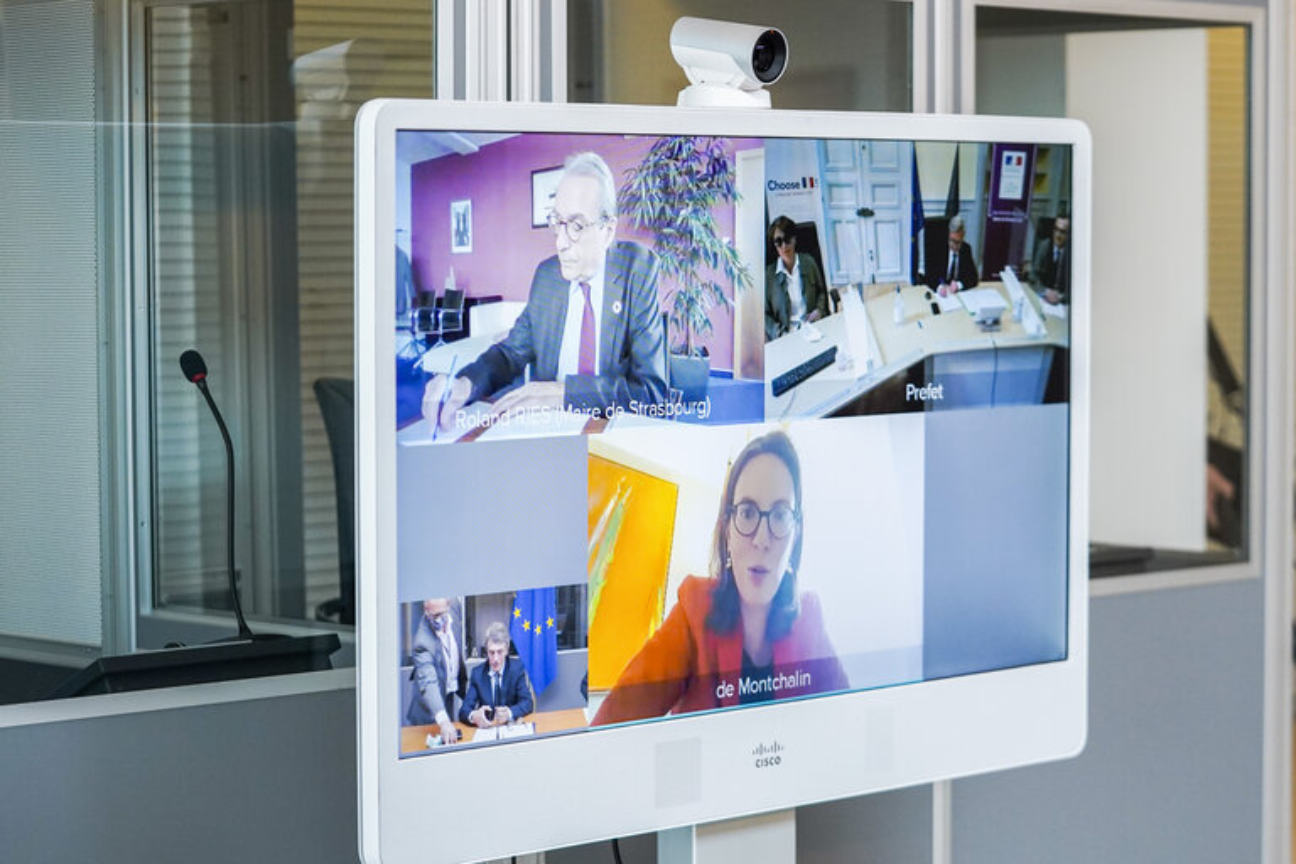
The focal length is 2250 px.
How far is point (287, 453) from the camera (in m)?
3.246
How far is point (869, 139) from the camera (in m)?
2.875
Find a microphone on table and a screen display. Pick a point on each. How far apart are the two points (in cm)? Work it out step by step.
Microphone on table: pixel (201, 382), depth ≈ 319.4 cm
Screen display: pixel (721, 424), depth ≈ 276.6 cm
Difference in the image plane ≈ 72.7 cm
Depth difference = 319.4 - 276.6 = 42.8 cm
Straight-line distance = sqrt(difference in the image plane^2 + depth difference^2) = sqrt(72.7^2 + 42.8^2) = 84.4 cm
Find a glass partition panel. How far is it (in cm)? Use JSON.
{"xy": [1153, 267], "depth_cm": 388.4}
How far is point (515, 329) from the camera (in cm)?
264.4
